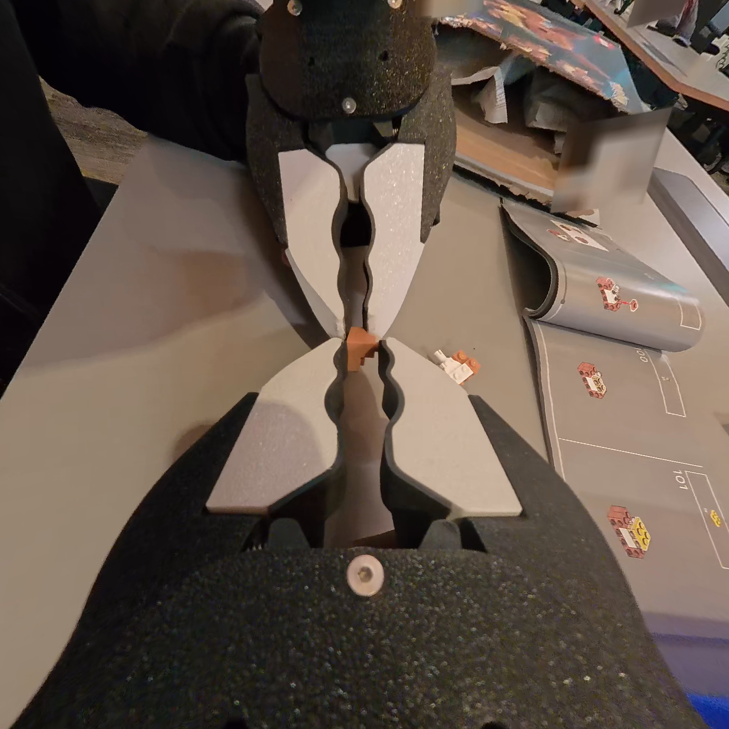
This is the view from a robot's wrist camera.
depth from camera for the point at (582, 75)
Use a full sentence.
Seen from the camera, the point at (582, 75) lies at a depth of 31.7 cm.
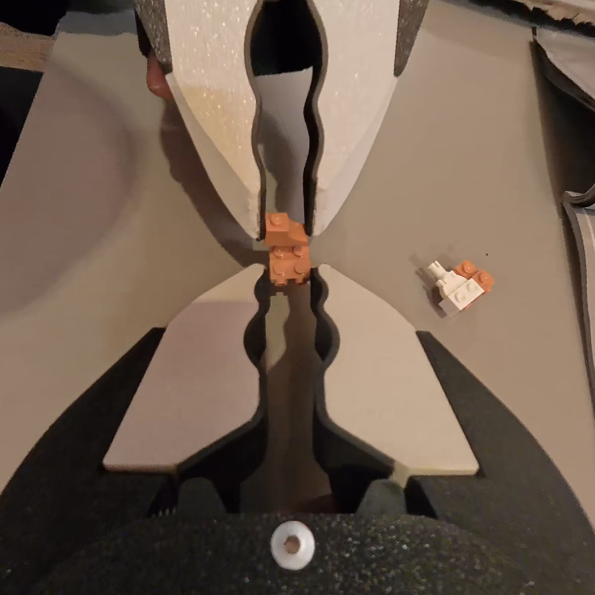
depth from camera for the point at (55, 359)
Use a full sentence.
Seen from the camera, the point at (55, 359) lies at a depth of 15.0 cm.
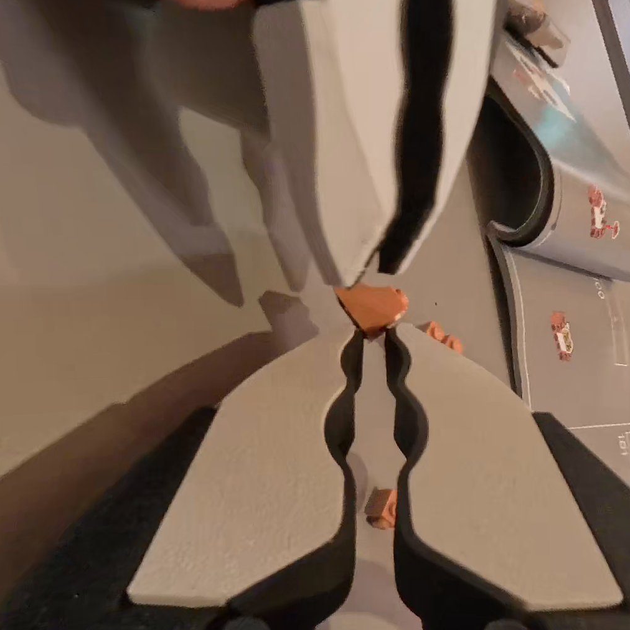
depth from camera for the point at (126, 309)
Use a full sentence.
Seen from the camera, the point at (126, 309) lies at a depth of 13.5 cm.
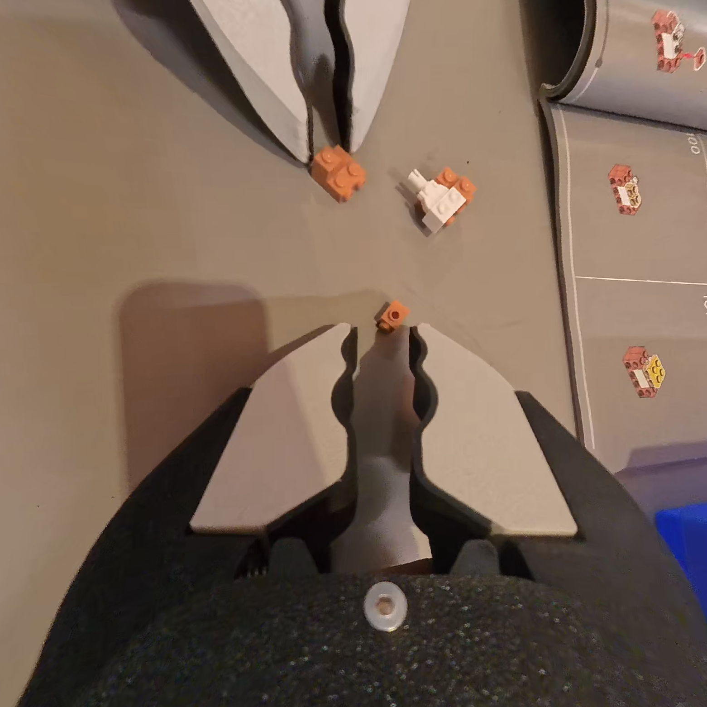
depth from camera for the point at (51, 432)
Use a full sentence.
Seen from the camera, the point at (51, 432) lies at a depth of 12.6 cm.
